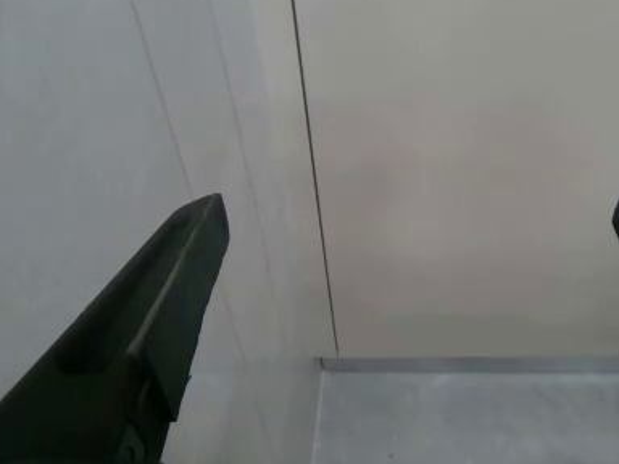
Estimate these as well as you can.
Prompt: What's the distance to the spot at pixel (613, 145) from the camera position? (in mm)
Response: approximately 481 mm

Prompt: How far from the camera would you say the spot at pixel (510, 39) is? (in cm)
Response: approximately 43.0 cm

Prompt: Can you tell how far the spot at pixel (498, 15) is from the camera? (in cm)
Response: approximately 41.9 cm

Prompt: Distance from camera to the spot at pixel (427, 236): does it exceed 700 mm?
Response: no

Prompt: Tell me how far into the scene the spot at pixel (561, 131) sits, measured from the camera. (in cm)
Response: approximately 47.9 cm

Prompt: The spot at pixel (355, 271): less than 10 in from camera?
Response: no

